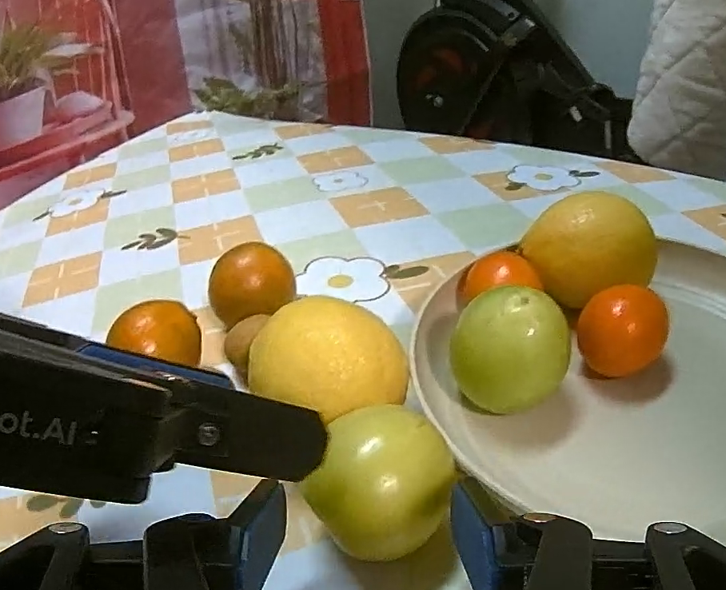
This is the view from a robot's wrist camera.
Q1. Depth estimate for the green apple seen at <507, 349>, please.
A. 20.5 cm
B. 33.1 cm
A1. A

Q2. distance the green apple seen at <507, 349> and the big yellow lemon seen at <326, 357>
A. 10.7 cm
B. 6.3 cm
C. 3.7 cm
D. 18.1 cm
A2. B

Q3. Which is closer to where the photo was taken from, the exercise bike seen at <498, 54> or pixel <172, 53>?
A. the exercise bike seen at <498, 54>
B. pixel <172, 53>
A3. B

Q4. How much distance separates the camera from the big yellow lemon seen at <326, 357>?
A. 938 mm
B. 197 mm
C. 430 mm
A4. B

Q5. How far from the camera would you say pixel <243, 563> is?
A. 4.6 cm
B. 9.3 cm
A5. B

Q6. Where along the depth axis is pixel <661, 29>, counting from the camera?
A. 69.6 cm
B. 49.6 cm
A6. A

